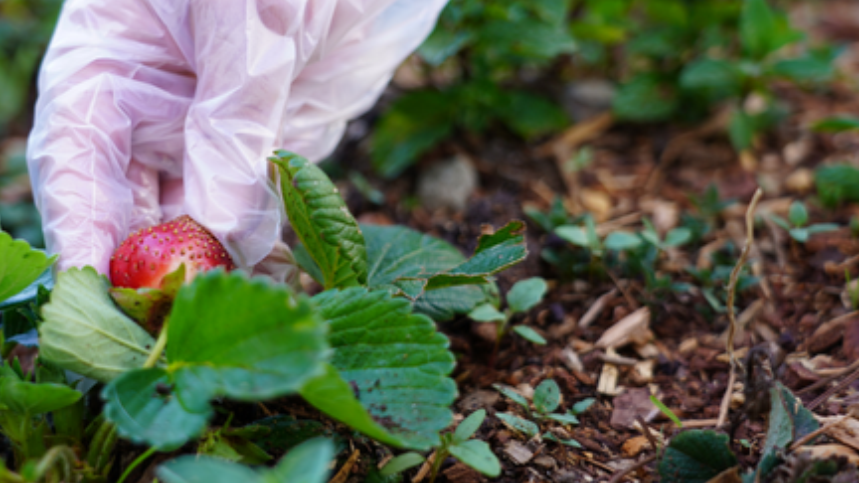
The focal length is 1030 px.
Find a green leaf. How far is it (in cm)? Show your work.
Position in the image: (219, 356)
Edge pixels: (114, 422), (309, 301)
Size in the image = √((309 − 114)² + (422 − 301)²) = 229 px
True size ≈ 4.6 cm
Distance = focal length × true size / size in the image = 1030 × 4.6 / 229 = 20.7 cm
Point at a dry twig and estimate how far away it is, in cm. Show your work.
Position in the image: (732, 307)
Edge pixels: (720, 426), (758, 187)
Size in the image = √((758 − 720)² + (426 − 187)²) = 242 px
True size ≈ 6.1 cm
Distance = focal length × true size / size in the image = 1030 × 6.1 / 242 = 26.0 cm
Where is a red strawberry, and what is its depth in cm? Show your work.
Position in the image: (168, 253)
Edge pixels: (112, 267), (221, 243)
Size in the image = √((221 − 112)² + (267 − 243)²) = 112 px
True size ≈ 2.6 cm
Distance = focal length × true size / size in the image = 1030 × 2.6 / 112 = 23.9 cm
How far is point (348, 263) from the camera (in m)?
0.24
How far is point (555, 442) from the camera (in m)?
0.25
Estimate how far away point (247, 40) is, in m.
0.27
